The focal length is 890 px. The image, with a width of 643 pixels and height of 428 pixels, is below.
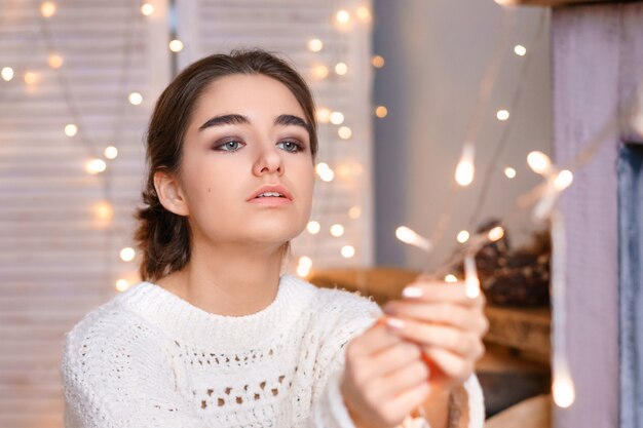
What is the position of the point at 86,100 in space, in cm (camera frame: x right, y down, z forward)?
(-69, -34, 261)

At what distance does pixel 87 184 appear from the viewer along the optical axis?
8.57 feet

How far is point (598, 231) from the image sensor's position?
4.33 ft

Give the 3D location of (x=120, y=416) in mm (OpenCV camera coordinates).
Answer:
(-249, 251, 1099)

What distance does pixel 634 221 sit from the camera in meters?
1.29

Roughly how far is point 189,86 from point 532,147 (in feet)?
3.26

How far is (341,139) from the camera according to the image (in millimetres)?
2607

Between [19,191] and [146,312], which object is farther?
[19,191]

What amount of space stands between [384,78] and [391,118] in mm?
133

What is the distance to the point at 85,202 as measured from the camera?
2609mm

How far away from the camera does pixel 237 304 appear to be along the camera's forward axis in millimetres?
1375

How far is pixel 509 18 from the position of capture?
211cm

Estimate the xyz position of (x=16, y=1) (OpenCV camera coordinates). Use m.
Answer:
(-0.88, -0.62, 2.57)

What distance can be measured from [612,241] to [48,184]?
5.94 feet

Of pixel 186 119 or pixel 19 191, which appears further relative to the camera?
pixel 19 191

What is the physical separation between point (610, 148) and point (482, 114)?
1.02 metres

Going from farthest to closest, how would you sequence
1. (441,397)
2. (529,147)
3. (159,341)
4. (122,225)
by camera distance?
(122,225)
(529,147)
(159,341)
(441,397)

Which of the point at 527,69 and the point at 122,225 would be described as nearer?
the point at 527,69

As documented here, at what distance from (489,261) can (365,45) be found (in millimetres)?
1053

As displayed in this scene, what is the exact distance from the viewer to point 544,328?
60.7 inches

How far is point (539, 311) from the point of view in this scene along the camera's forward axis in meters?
1.67

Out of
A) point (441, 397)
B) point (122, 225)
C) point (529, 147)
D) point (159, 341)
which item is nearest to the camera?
point (441, 397)

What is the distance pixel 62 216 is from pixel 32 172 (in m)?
0.16
